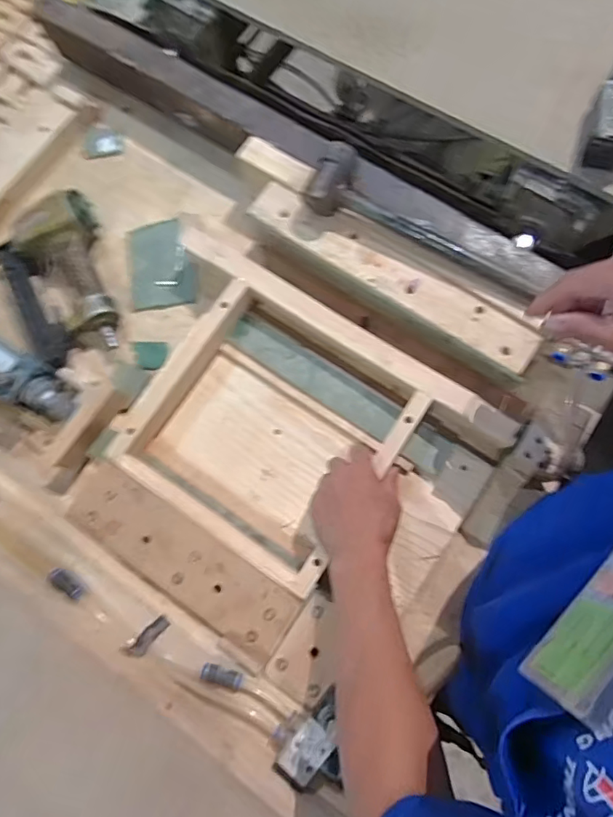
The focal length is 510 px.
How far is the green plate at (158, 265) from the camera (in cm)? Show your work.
Endpoints: (164, 220), (164, 308)
True size ≈ 12.6 cm
Size in pixels = 308 - 220 = 88 px
Distance from the camera = focal length · true size / size in pixels = 510 · 12.6 / 88 = 73.0 cm
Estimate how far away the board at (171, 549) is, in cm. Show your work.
Endpoints: (77, 482), (283, 635)
True size ≈ 28.8 cm
Size in pixels = √((283 - 77)² + (635 - 482)²) = 257 px
Distance from the camera = focal length · true size / size in pixels = 510 · 28.8 / 257 = 57.2 cm
